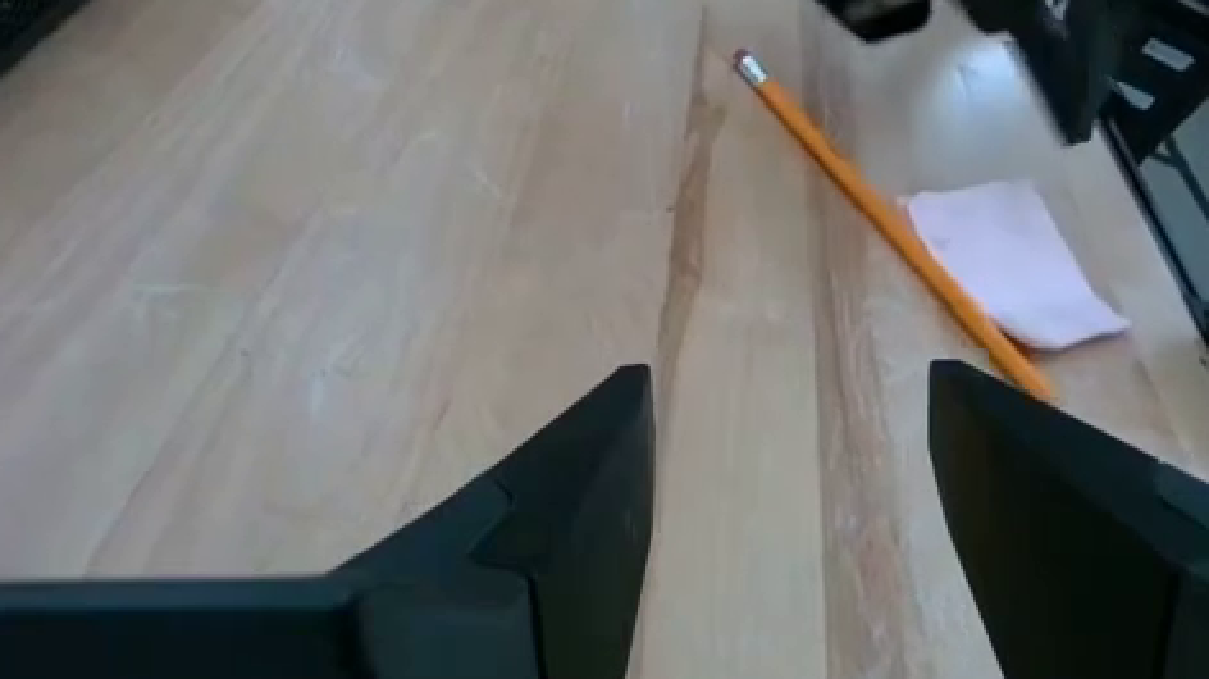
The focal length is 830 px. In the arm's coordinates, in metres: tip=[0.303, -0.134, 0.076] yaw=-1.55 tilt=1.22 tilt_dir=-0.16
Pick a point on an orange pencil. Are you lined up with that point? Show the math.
Orange pencil: pixel (869, 201)
Spot straight below the gripper: (577, 628)
Offset right in the picture ≈ 0.087 m
Offset up in the picture ≈ 0.163 m
Picture right, in the arm's axes = (cos(yaw), sin(yaw)) = (cos(-1.55), sin(-1.55)) = (0.021, -1.000)
Picture up, in the arm's axes = (-sin(yaw), cos(yaw)) = (1.000, 0.021)
Move = offset right × picture right + offset up × picture up = 0.087 × (0.021, -1.000) + 0.163 × (1.000, 0.021) = (0.165, -0.084) m
Goal = tip + move = (0.303, -0.134) + (0.165, -0.084) = (0.468, -0.218) m
Distance to move = √(0.165² + (-0.084)²) = 0.185 m
Lined up (within 0.02 m)? 0.185 ≥ 0.02, so no
